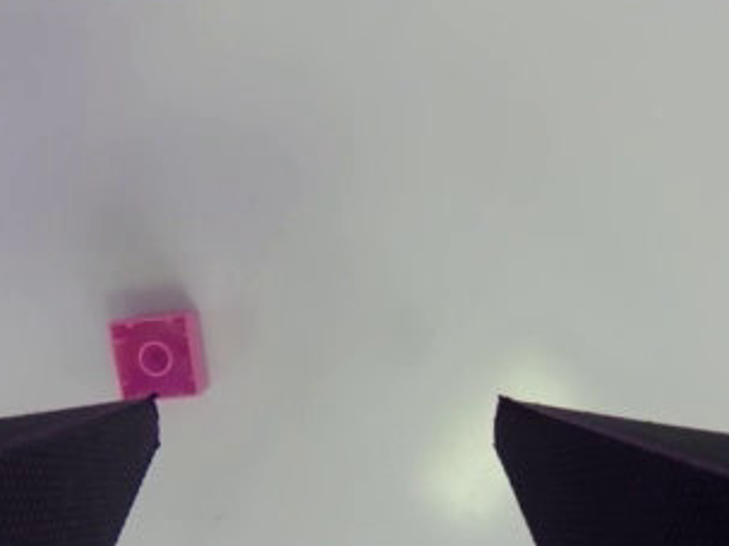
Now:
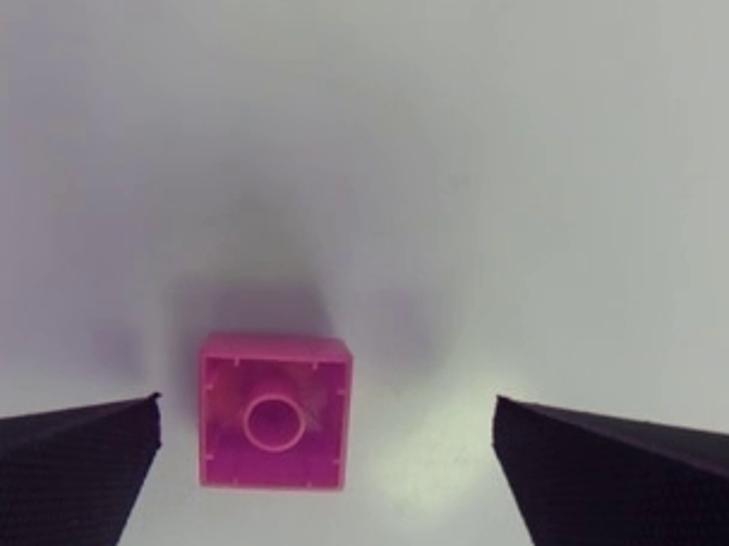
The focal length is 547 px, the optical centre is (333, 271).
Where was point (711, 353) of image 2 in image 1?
[508, 282]
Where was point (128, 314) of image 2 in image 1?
[86, 316]
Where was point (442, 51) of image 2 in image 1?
[238, 121]
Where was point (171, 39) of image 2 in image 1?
[84, 153]
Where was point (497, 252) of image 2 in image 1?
[294, 239]
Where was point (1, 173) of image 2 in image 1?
[6, 247]
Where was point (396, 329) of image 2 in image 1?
[237, 299]
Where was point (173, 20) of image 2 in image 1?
[83, 141]
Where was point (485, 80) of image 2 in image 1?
[268, 131]
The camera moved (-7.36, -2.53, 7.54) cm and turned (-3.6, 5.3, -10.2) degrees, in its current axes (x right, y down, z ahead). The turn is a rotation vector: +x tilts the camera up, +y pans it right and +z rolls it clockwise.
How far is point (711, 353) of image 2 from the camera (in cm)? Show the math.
Match in image 1: (508, 282)
Lens distortion: too large to triangulate
Depth ≈ 14.8 cm
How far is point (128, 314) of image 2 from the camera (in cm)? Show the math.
Match in image 1: (86, 316)
Lens distortion: too large to triangulate
Depth ≈ 12.8 cm
